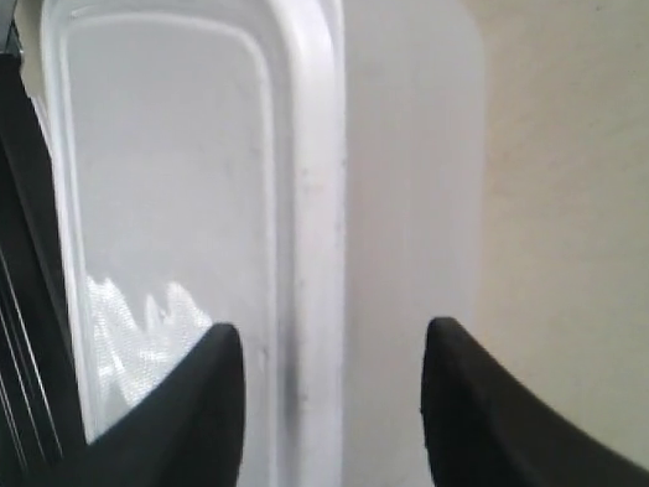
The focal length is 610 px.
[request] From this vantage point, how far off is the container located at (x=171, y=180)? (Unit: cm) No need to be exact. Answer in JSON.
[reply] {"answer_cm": 16}
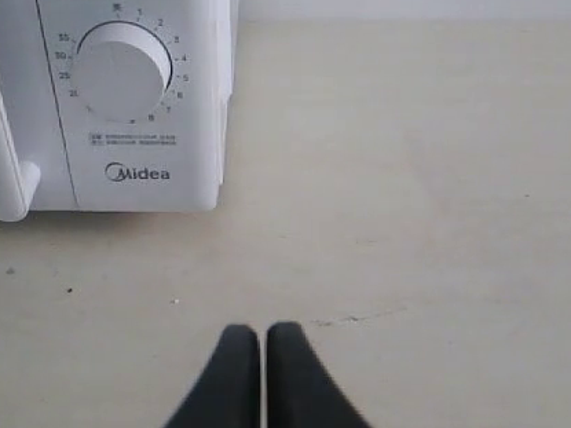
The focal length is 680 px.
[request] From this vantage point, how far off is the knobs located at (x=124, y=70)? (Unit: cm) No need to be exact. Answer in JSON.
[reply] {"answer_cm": 32}
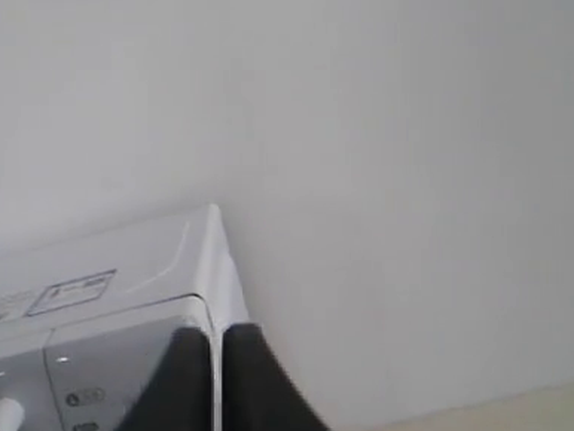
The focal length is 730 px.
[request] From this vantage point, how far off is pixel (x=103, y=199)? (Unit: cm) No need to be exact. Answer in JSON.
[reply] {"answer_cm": 65}
